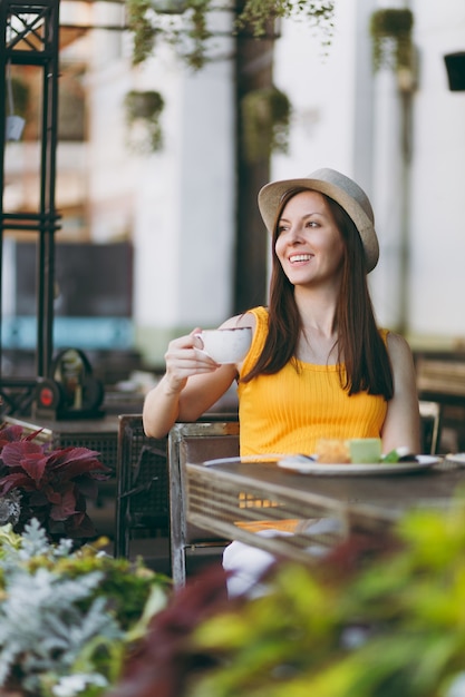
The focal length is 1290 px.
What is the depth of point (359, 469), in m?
1.99
